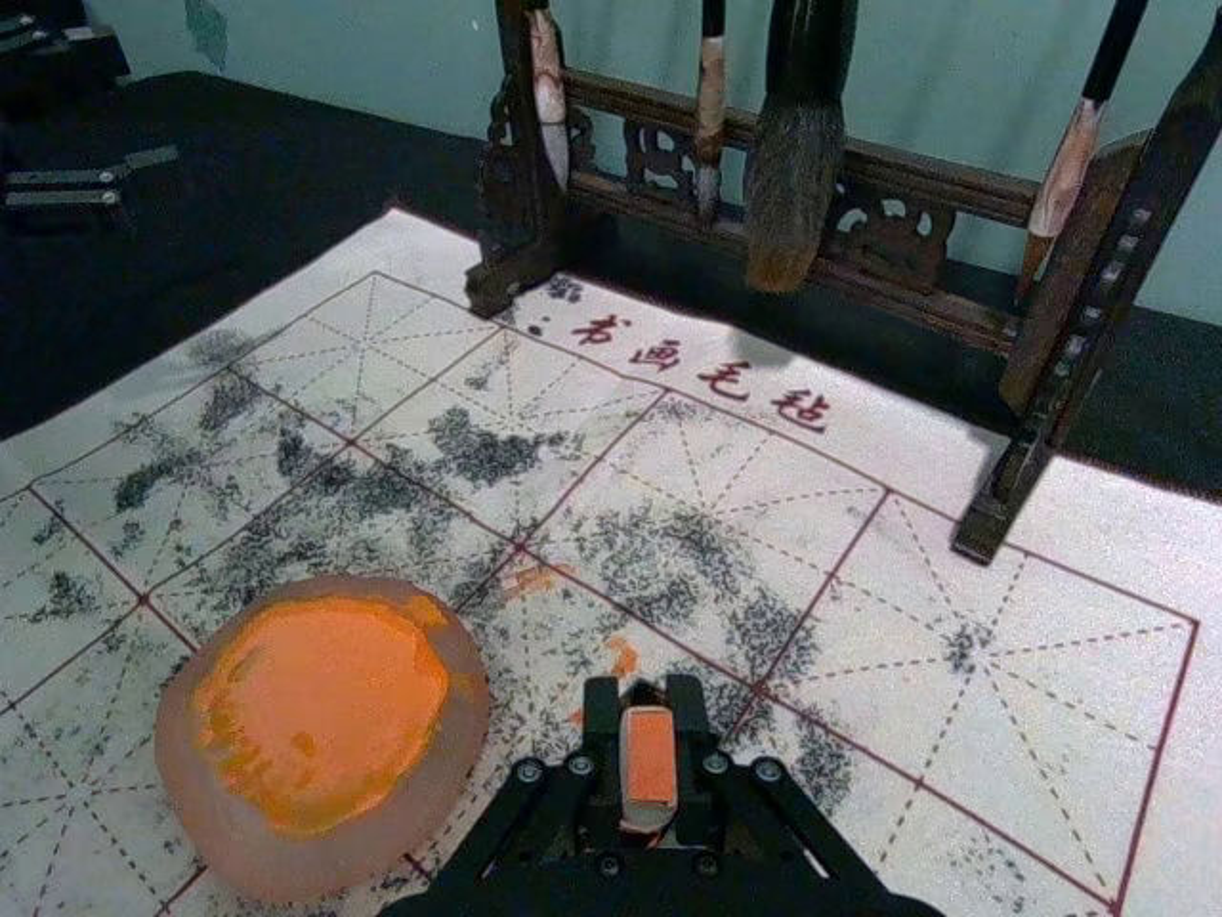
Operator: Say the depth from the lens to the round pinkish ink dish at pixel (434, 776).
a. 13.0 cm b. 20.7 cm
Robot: b
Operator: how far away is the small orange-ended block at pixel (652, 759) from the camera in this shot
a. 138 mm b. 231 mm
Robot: a
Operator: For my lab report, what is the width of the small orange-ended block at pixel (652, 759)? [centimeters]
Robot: 1.0 cm
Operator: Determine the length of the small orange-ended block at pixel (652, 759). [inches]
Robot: 0.9 in
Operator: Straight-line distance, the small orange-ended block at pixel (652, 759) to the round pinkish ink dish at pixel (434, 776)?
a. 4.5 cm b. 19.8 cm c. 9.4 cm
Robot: c
